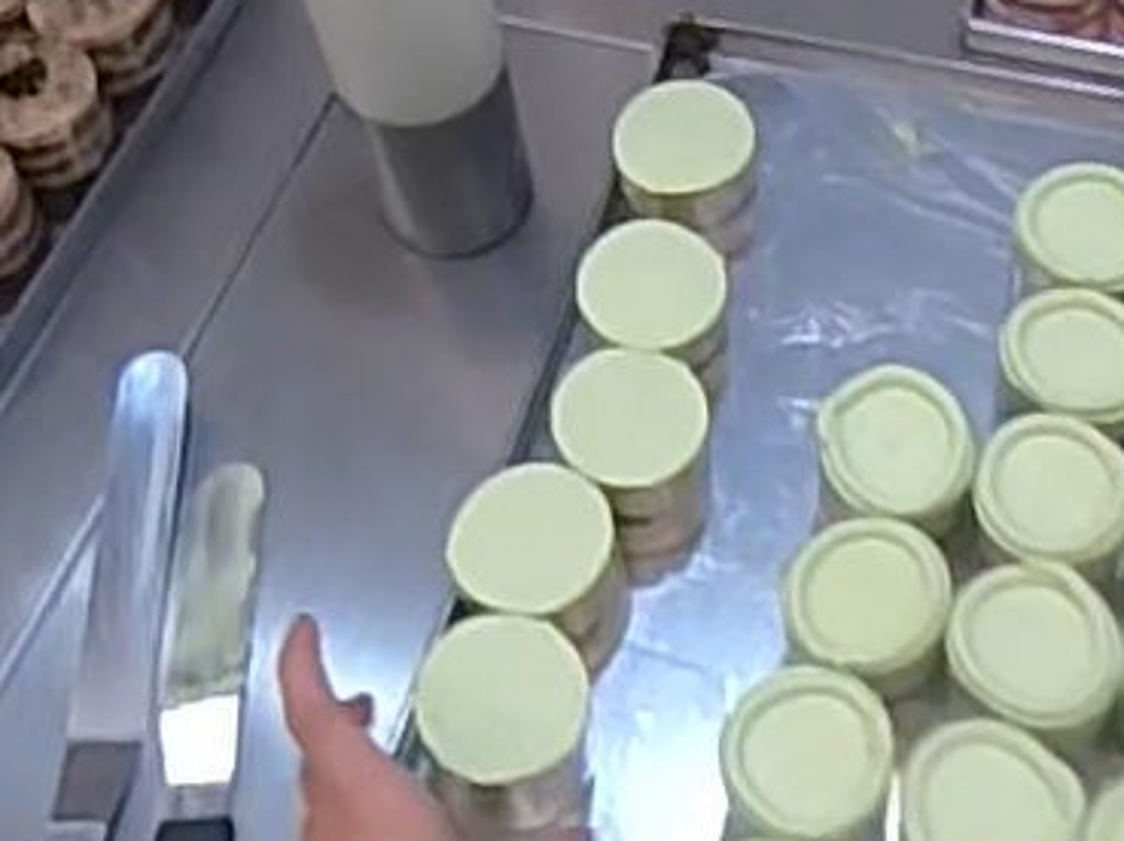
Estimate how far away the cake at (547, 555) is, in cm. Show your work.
Edges: (590, 482), (592, 674)
Physical size ≈ 7.0 cm
Size in pixels = √((592 − 590)² + (674 − 482)²) = 192 px
Focal length ≈ 1820 px
Distance from the camera = focal length × physical size / size in pixels = 1820 × 7.0 / 192 = 66.4 cm
